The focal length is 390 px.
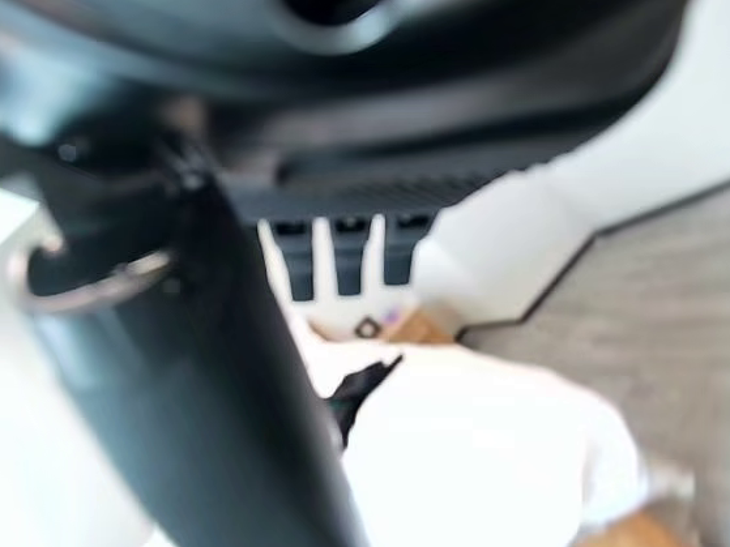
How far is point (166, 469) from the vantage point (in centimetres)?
5.9

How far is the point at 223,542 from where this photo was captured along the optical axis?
0.231 ft

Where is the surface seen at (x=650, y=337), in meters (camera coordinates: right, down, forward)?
(0.973, 0.220, 1.387)

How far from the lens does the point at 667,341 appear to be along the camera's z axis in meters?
1.312

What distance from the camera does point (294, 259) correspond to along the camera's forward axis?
146 mm

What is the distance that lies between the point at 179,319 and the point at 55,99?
0.097ft

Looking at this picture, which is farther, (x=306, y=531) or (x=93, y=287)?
(x=306, y=531)

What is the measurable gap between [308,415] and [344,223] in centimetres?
7.4

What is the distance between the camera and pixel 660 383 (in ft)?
3.958

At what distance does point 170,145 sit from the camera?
2.02 inches

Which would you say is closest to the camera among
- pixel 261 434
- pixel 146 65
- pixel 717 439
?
pixel 146 65

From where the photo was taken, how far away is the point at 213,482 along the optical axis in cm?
6.3

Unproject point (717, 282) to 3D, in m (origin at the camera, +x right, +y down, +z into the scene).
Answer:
(1.142, 0.031, 1.330)

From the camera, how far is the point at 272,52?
4.4 cm

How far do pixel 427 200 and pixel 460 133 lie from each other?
0.029 metres

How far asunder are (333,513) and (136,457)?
0.043 metres

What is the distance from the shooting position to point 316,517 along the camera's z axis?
0.077 meters

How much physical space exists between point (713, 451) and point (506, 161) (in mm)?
1237

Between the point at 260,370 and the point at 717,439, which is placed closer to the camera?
the point at 260,370

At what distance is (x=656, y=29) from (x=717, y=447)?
124.9cm

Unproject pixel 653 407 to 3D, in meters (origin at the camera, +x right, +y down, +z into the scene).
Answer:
(0.824, 0.386, 1.157)

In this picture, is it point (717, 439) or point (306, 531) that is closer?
point (306, 531)

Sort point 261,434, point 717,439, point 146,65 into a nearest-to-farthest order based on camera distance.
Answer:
point 146,65, point 261,434, point 717,439
